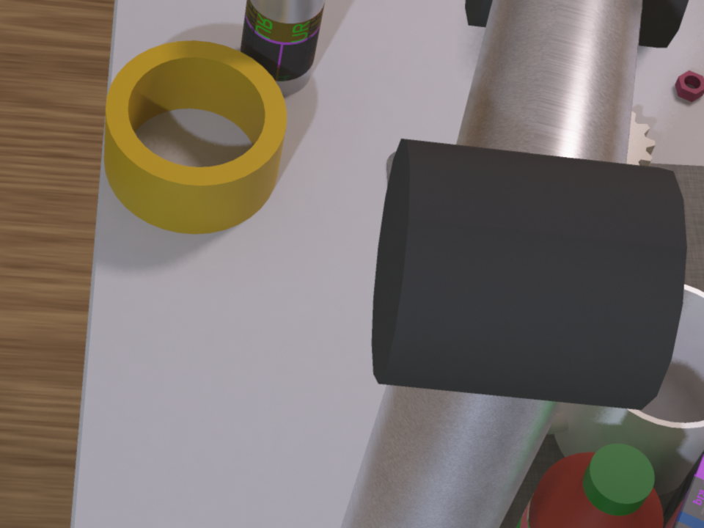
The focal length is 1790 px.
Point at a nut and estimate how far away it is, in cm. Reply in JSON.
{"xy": [691, 81], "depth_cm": 111.2}
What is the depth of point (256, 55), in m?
1.041
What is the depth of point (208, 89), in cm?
103.7
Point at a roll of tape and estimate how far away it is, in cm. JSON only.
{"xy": [204, 89], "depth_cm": 103.7}
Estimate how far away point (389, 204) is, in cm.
49.3
